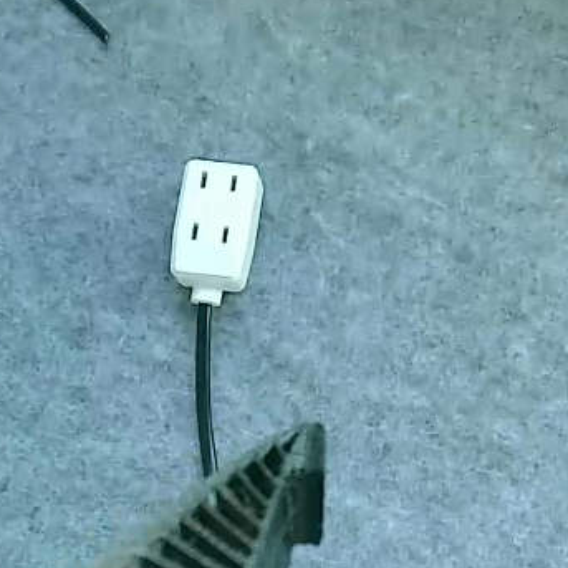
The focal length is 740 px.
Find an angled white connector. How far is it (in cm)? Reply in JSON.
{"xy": [221, 196], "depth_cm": 29.1}
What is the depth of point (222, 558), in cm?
9.6
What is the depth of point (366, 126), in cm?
32.2
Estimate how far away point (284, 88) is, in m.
0.326
